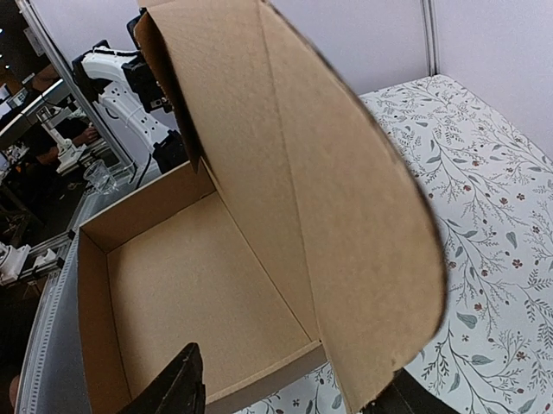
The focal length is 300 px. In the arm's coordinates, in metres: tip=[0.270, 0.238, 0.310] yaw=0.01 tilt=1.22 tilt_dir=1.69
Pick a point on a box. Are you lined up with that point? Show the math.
Box: pixel (193, 250)
Where the gripper would land if lowered straight down: (355, 407)
Error right in the image ≈ -0.140 m
Error up in the image ≈ 0.161 m
Image right, in the arm's axes = (cos(yaw), sin(yaw)) = (cos(0.01), sin(0.01)) = (1.000, 0.010)
Image up, in the arm's axes = (-sin(yaw), cos(yaw)) = (-0.010, 1.000)
Move = error right × image right + error up × image up = -0.140 × (1.000, 0.010) + 0.161 × (-0.010, 1.000) = (-0.142, 0.160) m
Goal = tip + move = (0.270, 0.238) + (-0.142, 0.160) = (0.128, 0.398) m
Distance to move = √((-0.142)² + 0.160²) = 0.214 m
Lined up (within 0.02 m)? 0.214 ≥ 0.02, so no
